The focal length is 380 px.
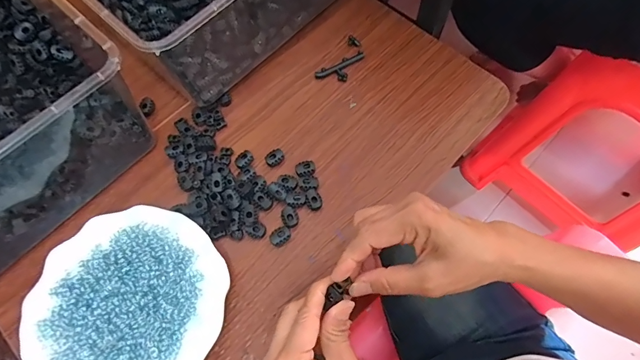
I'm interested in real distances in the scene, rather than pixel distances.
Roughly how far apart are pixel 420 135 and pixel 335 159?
0.10 meters

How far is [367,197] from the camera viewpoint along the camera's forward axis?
425 millimetres

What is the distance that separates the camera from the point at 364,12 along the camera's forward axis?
1.698 feet

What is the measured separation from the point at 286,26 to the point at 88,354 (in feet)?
1.35

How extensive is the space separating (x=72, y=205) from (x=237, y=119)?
201 mm

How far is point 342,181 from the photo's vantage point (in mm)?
431

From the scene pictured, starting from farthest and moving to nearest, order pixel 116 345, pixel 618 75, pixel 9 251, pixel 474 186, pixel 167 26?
pixel 474 186 → pixel 618 75 → pixel 167 26 → pixel 9 251 → pixel 116 345

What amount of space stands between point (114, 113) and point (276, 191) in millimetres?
189

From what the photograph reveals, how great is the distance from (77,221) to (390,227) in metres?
0.35

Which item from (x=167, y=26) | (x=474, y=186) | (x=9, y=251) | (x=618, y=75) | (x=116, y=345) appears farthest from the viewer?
(x=474, y=186)

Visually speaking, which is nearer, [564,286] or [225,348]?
[564,286]

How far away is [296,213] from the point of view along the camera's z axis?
410 millimetres

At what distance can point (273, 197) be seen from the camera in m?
0.42

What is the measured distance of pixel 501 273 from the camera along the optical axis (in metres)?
0.29

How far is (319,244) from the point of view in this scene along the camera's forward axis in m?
0.41

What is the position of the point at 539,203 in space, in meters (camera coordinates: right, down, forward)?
(0.475, 0.050, 0.828)

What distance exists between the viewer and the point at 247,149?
0.45 meters

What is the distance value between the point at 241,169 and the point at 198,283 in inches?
5.10

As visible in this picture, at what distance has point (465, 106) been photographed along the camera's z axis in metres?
0.46

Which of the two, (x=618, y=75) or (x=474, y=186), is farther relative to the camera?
(x=474, y=186)

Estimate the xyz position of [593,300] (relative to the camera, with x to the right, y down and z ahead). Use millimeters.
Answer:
(224, 99, 314)

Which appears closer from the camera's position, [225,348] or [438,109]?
[225,348]

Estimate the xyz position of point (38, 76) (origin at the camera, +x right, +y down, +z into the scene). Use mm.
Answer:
(-319, -117, 435)
